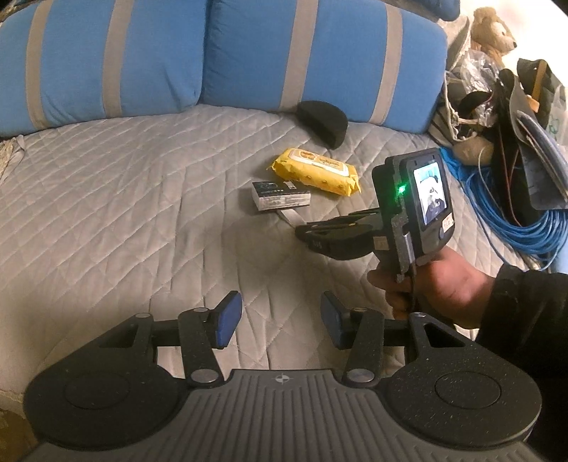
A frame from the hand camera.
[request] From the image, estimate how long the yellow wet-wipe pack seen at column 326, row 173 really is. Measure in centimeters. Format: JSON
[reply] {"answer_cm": 12.9}
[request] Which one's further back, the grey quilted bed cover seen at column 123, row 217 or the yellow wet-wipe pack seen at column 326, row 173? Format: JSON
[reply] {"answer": "yellow wet-wipe pack"}
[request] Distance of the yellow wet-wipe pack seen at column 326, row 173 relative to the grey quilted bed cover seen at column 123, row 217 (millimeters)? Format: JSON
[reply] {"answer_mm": 297}
